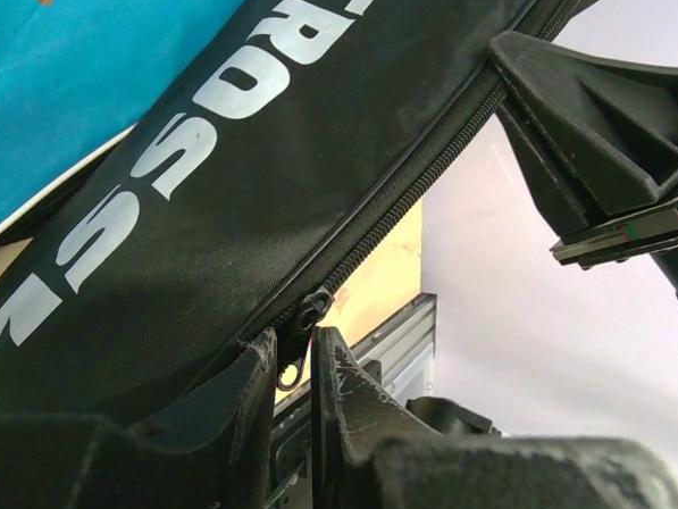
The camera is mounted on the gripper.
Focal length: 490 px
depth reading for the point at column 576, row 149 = 17.6 cm
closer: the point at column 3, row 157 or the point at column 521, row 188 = the point at column 3, row 157
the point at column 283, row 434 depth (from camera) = 41.5 cm
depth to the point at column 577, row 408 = 66.3 cm
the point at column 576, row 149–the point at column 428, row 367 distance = 60.7 cm
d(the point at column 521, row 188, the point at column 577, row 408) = 30.9 cm
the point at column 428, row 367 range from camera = 74.4 cm
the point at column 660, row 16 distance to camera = 52.1 cm
